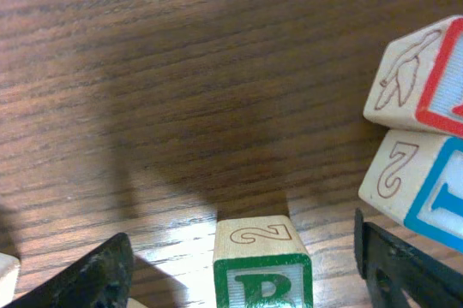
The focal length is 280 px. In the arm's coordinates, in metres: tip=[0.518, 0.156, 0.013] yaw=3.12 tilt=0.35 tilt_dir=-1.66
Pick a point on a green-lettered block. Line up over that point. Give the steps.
Green-lettered block: pixel (261, 248)
Spot straight below the gripper: (237, 254)
Offset right in the picture ≈ 0.008 m
Offset up in the picture ≈ 0.005 m
Picture right, in the arm's axes = (cos(yaw), sin(yaw)) = (cos(3.12), sin(3.12)) = (-1.000, 0.022)
Picture up, in the arm's axes = (-sin(yaw), cos(yaw)) = (-0.022, -1.000)
Move = offset right × picture right + offset up × picture up = 0.008 × (-1.000, 0.022) + 0.005 × (-0.022, -1.000) = (-0.008, -0.005) m
New position = tip + move = (0.518, 0.156) + (-0.008, -0.005) = (0.510, 0.151) m
Length of the move = √((-0.008)² + (-0.005)²) = 0.009 m
Lined up before the move (within 0.02 m)? 0.009 < 0.02, so yes
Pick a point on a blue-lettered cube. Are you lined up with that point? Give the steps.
Blue-lettered cube: pixel (447, 192)
Spot straight below the gripper: (237, 254)
Offset right in the picture ≈ 0.061 m
Offset up in the picture ≈ 0.024 m
Picture right, in the arm's axes = (cos(yaw), sin(yaw)) = (cos(3.12), sin(3.12)) = (-1.000, 0.022)
Picture up, in the arm's axes = (-sin(yaw), cos(yaw)) = (-0.022, -1.000)
Move = offset right × picture right + offset up × picture up = 0.061 × (-1.000, 0.022) + 0.024 × (-0.022, -1.000) = (-0.062, -0.023) m
New position = tip + move = (0.518, 0.156) + (-0.062, -0.023) = (0.456, 0.133) m
Length of the move = √((-0.062)² + (-0.023)²) = 0.066 m
Lined up (within 0.02 m)? 0.066 ≥ 0.02, so no
